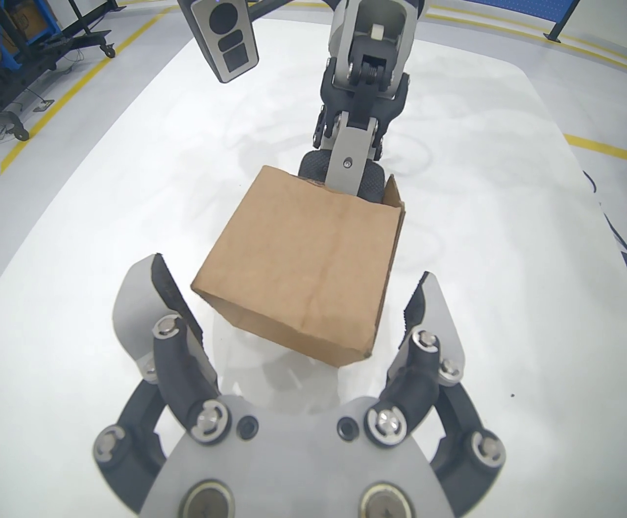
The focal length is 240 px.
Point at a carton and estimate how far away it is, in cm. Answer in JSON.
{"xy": [313, 245], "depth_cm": 10.5}
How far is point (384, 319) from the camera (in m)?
0.175
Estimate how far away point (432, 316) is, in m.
0.093
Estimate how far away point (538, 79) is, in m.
1.493
